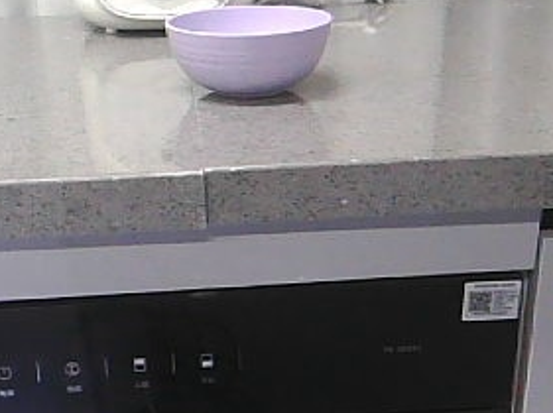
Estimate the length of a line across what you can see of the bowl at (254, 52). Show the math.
Real size ≈ 11.6 cm
Endpoints: (174, 52), (321, 52)
Size in the image = 321 - 174 = 147 px
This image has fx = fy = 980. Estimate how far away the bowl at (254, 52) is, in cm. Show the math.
Distance = focal length * real size / size in the image = 980 * 11.6 / 147 = 77.3 cm
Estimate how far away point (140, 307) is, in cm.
67.9
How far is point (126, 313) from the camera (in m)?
0.68
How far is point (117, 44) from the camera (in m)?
1.02
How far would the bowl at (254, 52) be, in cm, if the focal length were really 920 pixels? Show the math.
Distance = focal length * real size / size in the image = 920 * 11.6 / 147 = 72.6 cm
